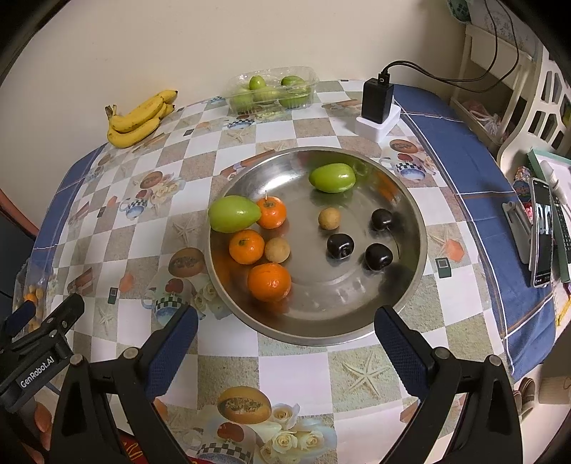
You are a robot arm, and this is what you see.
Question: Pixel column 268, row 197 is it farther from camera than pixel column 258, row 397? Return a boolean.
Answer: true

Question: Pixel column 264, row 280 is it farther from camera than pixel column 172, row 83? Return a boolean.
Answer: false

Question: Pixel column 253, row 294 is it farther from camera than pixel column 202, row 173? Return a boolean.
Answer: false

